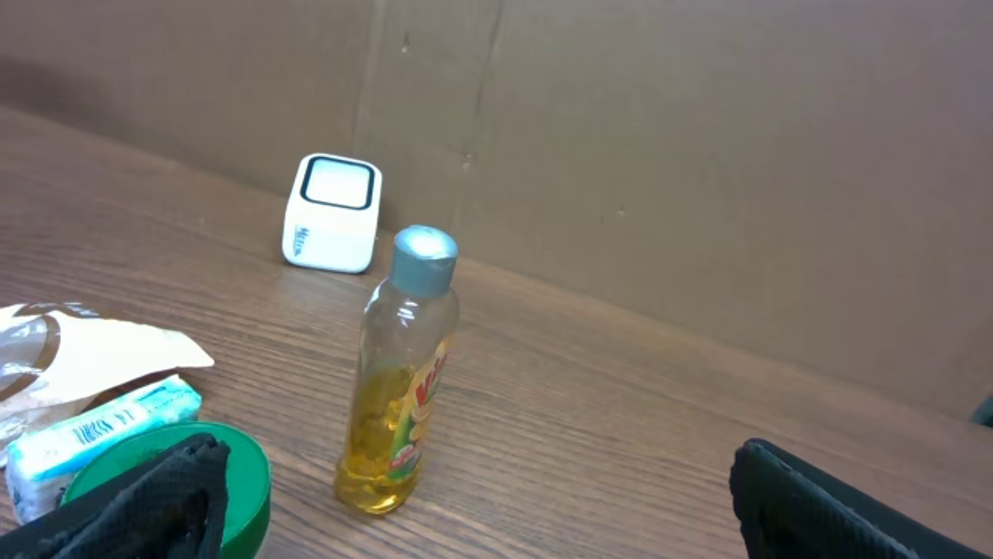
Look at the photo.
Query: If the bottle at (411, 308) slides left in the image, does the sideways gap between it and the green-lidded jar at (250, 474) get smaller?
Result: yes
Query: From the camera's view, which side of the green-lidded jar should you push, left or right, to slide it away from the bottle at (411, 308)?
Result: right
